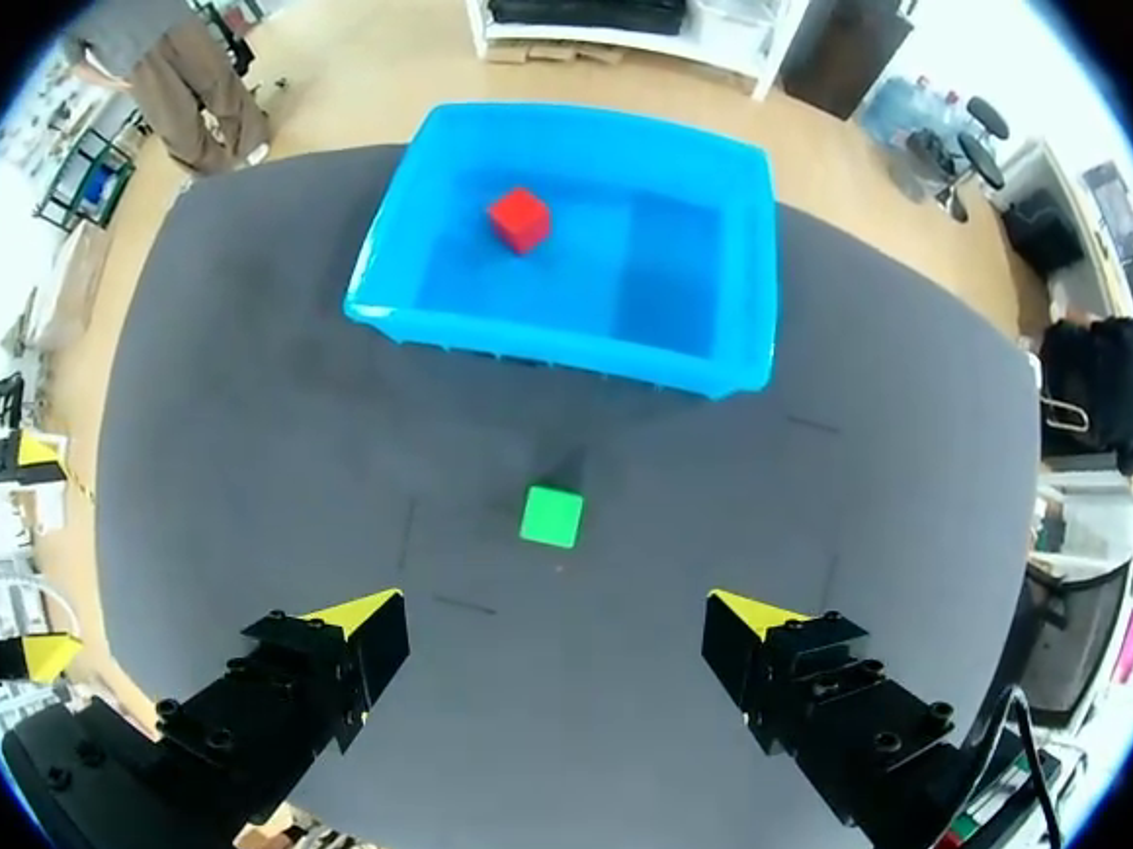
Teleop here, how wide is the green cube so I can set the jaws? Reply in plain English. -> Looks like 3.1 centimeters.
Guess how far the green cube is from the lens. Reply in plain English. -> Close to 22.5 centimeters.
